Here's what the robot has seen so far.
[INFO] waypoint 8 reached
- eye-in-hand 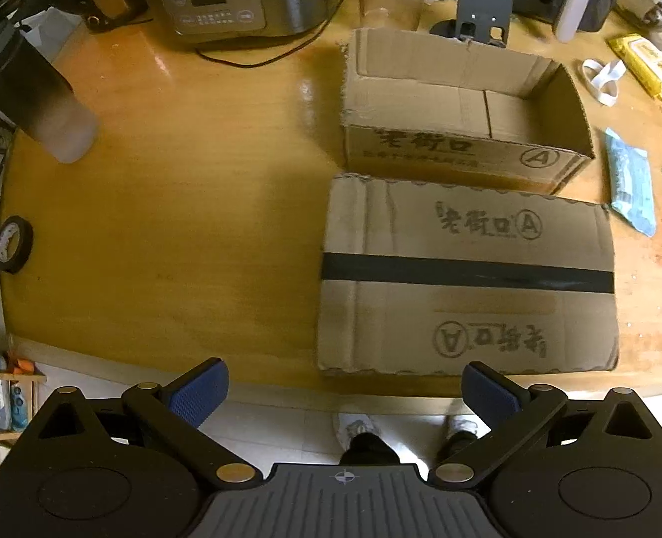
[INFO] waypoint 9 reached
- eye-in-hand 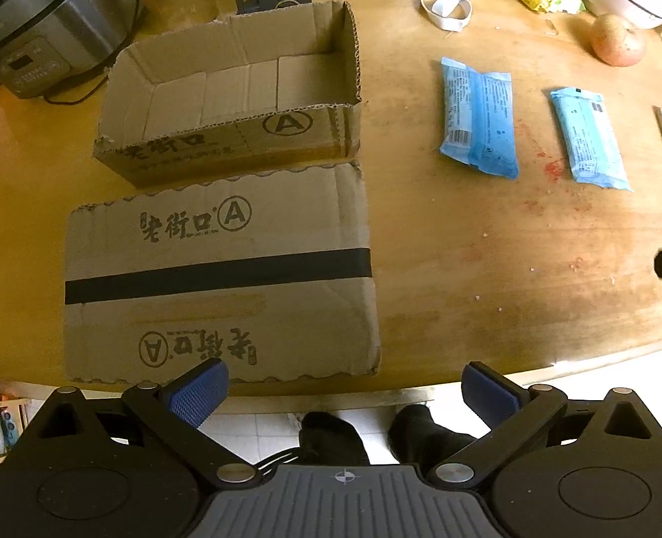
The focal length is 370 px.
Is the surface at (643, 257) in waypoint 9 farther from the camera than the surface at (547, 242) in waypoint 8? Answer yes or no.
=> Yes
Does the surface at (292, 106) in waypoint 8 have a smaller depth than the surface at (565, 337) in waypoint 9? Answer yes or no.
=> No
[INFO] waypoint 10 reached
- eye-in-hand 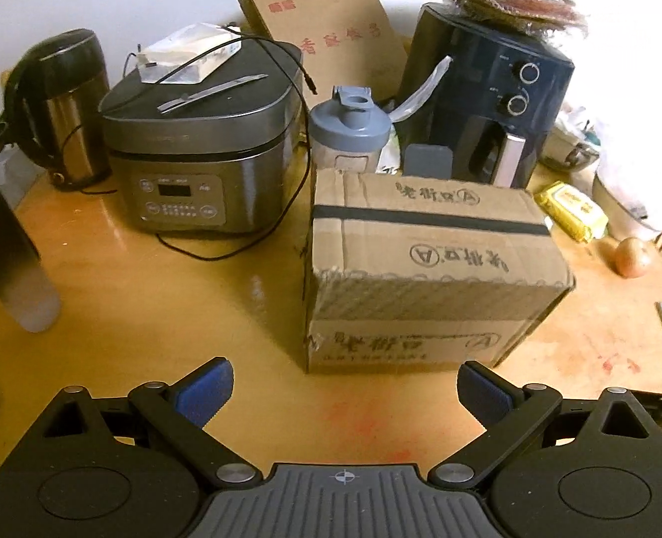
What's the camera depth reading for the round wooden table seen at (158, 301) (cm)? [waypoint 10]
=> 43.4 centimetres
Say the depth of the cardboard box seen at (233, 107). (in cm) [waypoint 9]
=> 31.7 centimetres
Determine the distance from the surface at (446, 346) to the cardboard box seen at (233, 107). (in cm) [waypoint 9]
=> 28.7 centimetres
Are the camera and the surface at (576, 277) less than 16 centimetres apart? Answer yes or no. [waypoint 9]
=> No
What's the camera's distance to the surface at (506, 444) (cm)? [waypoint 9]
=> 6.3 centimetres
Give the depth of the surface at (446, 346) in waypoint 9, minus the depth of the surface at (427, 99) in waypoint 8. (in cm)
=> -9.0 centimetres
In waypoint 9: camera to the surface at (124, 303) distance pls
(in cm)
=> 21.5 centimetres
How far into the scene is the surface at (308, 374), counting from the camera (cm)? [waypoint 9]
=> 20.0 centimetres
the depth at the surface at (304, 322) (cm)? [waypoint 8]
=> 32.1 centimetres
